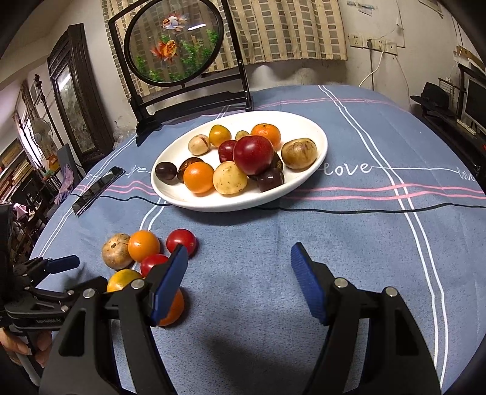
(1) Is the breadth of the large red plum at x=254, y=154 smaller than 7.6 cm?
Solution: yes
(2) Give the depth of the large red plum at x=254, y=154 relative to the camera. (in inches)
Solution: The large red plum at x=254, y=154 sits about 6.8 in away.
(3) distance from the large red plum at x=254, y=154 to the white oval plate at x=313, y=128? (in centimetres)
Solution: ~13.9 cm
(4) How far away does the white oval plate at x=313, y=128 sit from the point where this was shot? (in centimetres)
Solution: That's 25.2 cm.
